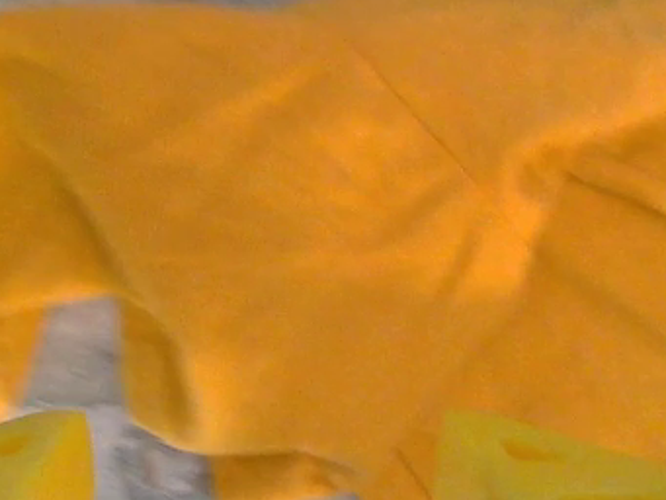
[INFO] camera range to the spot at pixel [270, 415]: 16.6 cm
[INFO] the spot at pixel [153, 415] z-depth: 18.4 cm
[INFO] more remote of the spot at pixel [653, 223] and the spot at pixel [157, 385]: the spot at pixel [653, 223]
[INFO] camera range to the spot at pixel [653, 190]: 23.2 cm
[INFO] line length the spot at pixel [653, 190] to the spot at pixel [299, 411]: 13.0 cm
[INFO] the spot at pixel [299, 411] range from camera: 16.9 cm
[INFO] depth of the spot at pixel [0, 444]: 7.7 cm
